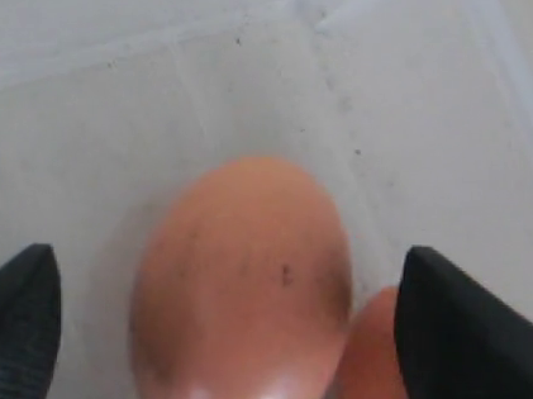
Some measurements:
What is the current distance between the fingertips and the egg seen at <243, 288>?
1 centimeter

